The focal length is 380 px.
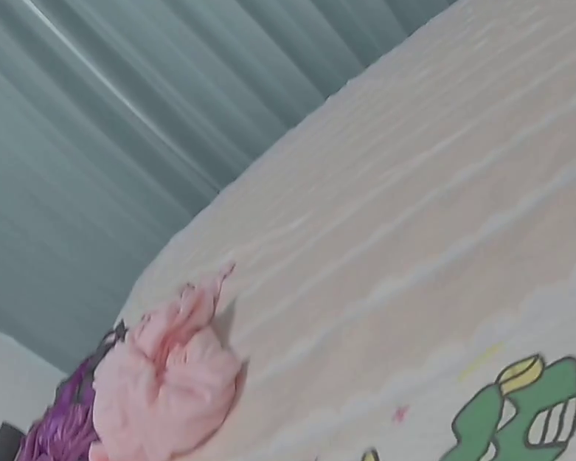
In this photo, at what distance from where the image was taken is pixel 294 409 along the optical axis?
0.237m

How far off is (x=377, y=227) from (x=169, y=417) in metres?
0.238

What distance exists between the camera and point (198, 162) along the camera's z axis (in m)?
1.566

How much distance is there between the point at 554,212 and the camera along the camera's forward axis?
0.597 feet

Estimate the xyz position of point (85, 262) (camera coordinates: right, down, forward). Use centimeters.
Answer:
(-99.5, 13.3, 181.9)

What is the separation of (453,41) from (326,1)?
0.809 metres

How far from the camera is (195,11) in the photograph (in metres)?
1.307

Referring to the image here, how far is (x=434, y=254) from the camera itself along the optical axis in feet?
0.790

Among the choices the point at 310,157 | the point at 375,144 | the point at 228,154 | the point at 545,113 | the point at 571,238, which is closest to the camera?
the point at 571,238

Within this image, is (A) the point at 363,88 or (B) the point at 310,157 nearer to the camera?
(B) the point at 310,157

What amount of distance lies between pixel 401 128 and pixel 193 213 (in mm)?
1319

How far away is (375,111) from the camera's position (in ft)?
2.053

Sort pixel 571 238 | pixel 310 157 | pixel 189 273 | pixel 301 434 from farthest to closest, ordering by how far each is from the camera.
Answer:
pixel 189 273, pixel 310 157, pixel 301 434, pixel 571 238

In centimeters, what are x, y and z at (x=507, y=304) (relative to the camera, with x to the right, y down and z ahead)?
(10.8, 3.5, 16.6)

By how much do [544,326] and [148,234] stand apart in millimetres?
1752

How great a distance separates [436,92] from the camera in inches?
18.57

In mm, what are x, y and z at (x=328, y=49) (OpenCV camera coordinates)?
(124, -654, 1339)

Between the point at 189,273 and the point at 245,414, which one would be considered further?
the point at 189,273

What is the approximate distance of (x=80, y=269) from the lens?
6.024 feet

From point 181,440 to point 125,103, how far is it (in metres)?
1.454

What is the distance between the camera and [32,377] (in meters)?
2.109

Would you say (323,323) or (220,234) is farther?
(220,234)

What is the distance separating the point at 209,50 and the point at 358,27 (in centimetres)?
53.1
